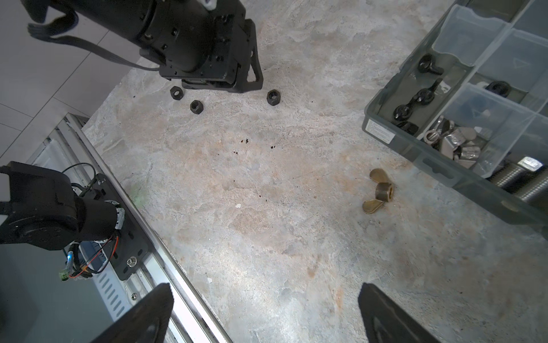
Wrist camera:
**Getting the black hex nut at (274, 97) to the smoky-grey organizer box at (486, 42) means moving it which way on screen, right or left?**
right

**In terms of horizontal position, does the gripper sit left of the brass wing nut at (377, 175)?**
Yes

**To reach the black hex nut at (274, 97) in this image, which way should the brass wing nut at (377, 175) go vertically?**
up

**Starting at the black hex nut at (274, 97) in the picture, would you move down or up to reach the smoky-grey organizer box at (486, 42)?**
up

